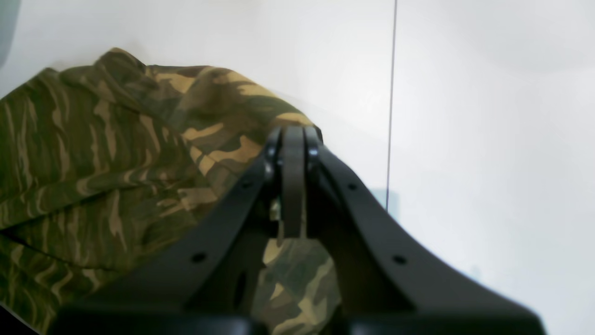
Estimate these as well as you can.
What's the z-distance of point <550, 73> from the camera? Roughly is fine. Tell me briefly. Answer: Depth: 166 millimeters.
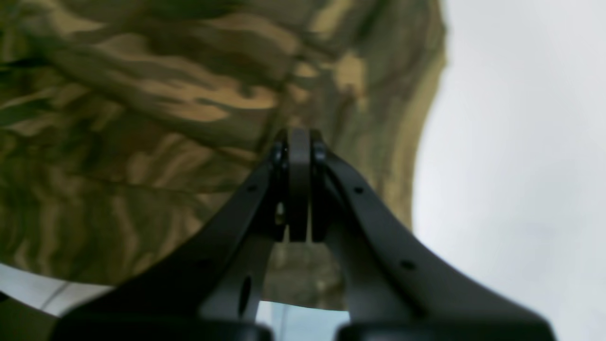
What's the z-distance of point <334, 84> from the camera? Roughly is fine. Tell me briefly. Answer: Depth: 174 millimeters.
